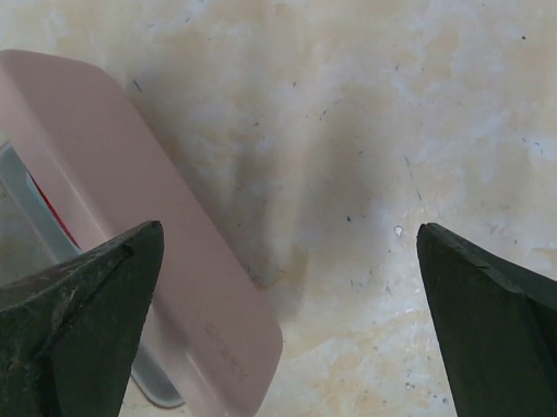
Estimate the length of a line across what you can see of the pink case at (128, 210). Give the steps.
Physical size ≈ 16.0 cm
Opposite edges: (21, 51), (260, 403)
Size in the image = √((260 - 21)² + (403 - 51)²) = 425 px
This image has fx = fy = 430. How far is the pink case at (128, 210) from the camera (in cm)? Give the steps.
Distance from the camera = focal length × physical size / size in the image = 430 × 16.0 / 425 = 16.2 cm
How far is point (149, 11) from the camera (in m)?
0.23
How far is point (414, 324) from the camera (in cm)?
22.3
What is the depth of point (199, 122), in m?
0.23
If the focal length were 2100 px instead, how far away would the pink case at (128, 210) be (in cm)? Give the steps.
Distance from the camera = focal length × physical size / size in the image = 2100 × 16.0 / 425 = 79.1 cm
